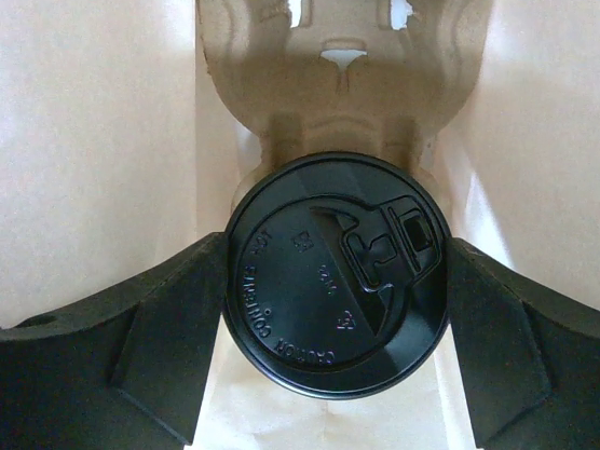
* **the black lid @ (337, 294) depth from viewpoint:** 13 cm
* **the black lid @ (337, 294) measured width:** 7 cm
